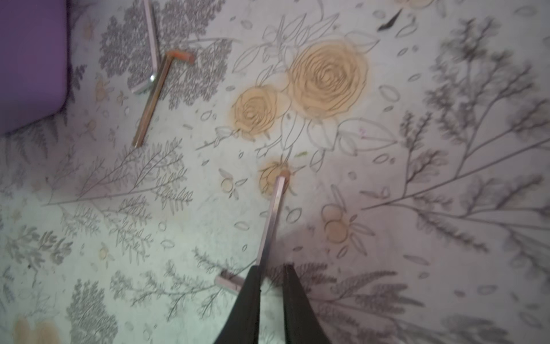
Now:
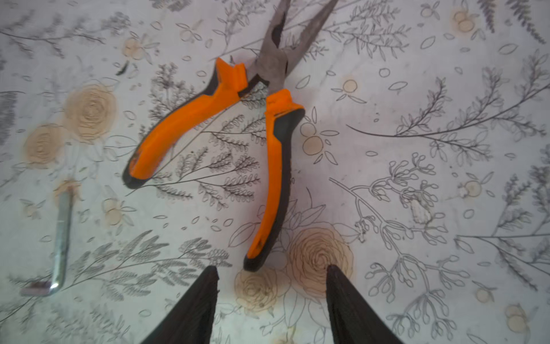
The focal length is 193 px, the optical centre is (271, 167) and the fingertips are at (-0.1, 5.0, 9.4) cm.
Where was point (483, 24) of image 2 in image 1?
out of view
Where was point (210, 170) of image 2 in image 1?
[540, 218]
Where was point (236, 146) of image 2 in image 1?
out of view
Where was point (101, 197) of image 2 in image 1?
[322, 199]
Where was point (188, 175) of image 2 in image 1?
[486, 212]
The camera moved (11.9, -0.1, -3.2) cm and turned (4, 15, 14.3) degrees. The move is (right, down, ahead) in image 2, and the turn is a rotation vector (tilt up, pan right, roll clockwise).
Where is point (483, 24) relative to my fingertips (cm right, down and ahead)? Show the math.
Match in image 1: out of view, so can't triangulate
Estimated depth ≈ 11.8 cm
Right of the camera ≈ 13.0 cm
Down from the camera ≈ -8.2 cm
From the fingertips = (right, down, depth) - fingertips = (13.0, -8.2, 11.8) - (-0.1, 5.0, 9.4) = (13.1, -13.2, 2.4) cm
Would the fingertips close on that exact spot? no
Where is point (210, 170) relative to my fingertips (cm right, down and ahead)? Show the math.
Match in image 1: (540, 218)
Lens distortion: small
Corrected for the turn = (540, 218) rotated by (-4, -15, -14.3) degrees = (435, 171)
Disparity in x = 435 - 210 = 225 px
Pixels from centre = 435 - 271 = 164 px
Depth = (focal length × move right - pixels from centre × move ahead) / disparity = (193 × 11.9 - 164 × (-3.2)) / 225 = (2296.7 - (-524.8)) / 225 = 2821.5 / 225 = 12.5 cm
Right of the camera = (x - centre x) × depth / focal length = (210 - 271) × 12.5 / 193 = -4.0 cm
Down from the camera = (y - centre y) × depth / focal length = (170 - 167) × 12.5 / 193 = 0.2 cm
From the fingertips = (right, down, depth) - fingertips = (-4.0, 0.2, 12.5) - (-0.1, 5.0, 9.4) = (-3.9, -4.8, 3.1) cm
Would the fingertips close on that exact spot? no
